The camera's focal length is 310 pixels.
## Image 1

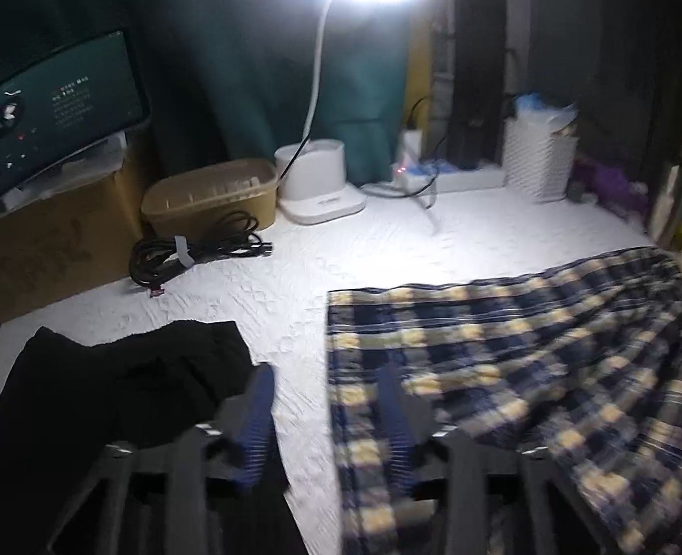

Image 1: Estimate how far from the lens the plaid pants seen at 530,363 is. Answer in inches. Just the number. 7.1
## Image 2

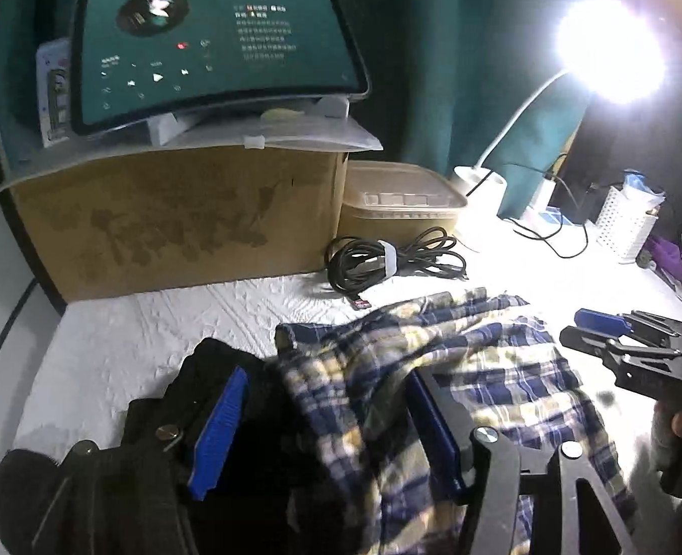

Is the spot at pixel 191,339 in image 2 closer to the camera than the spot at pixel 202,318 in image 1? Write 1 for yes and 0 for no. 1
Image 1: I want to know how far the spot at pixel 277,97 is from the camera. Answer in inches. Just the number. 12.6
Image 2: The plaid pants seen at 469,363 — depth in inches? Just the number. 5.8
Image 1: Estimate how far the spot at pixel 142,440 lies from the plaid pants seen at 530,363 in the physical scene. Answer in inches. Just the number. 10.1
